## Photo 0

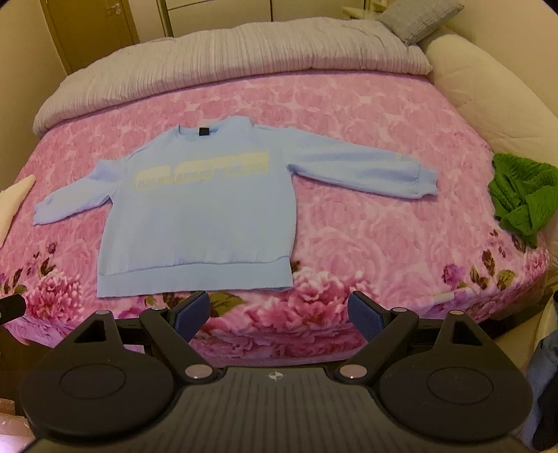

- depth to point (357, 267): 462 mm.
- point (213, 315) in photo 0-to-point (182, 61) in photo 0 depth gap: 423 mm.
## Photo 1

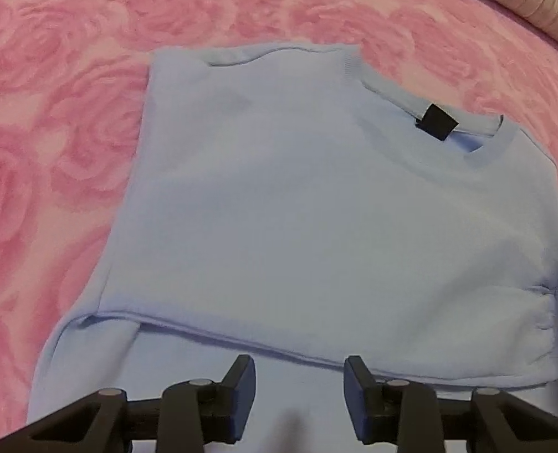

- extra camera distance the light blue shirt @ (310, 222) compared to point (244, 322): 43 mm.
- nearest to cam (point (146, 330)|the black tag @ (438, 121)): Point (146, 330).
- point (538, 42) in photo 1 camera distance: 532 mm.
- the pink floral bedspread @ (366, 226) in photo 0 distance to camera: 512 mm.
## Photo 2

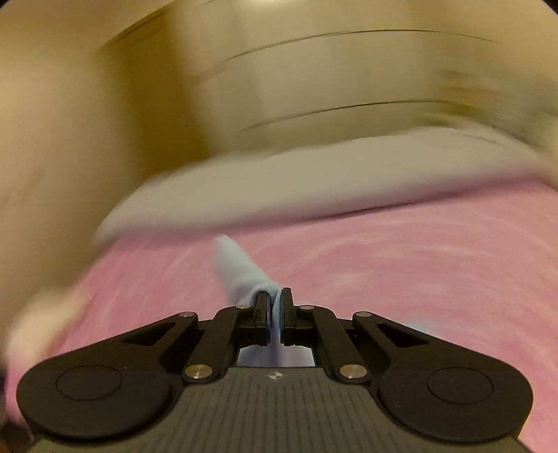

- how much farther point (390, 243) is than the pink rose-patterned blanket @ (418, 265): 93 mm.
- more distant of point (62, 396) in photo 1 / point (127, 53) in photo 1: Point (127, 53) in photo 1.
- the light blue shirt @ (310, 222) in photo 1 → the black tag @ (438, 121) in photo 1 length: 168 mm.
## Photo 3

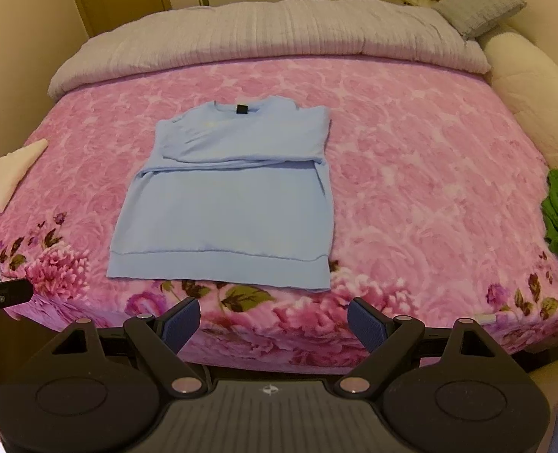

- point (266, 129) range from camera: 653 mm.
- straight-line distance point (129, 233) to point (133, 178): 175 mm.
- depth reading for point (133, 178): 616 mm.
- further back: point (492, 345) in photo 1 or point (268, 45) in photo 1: Point (268, 45) in photo 1.
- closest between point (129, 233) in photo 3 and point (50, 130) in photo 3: Point (129, 233) in photo 3.
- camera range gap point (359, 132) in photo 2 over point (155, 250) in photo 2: 1026 mm.
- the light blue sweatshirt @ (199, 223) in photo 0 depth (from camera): 532 mm.
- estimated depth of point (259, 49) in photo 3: 880 mm.
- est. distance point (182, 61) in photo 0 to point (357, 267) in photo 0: 1030 mm.
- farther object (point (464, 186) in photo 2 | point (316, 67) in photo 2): Point (316, 67) in photo 2.
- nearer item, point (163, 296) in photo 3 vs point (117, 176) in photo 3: Point (163, 296) in photo 3.
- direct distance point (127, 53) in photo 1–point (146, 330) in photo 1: 221 mm.
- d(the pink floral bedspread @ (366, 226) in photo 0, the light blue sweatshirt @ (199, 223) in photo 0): 349 mm.
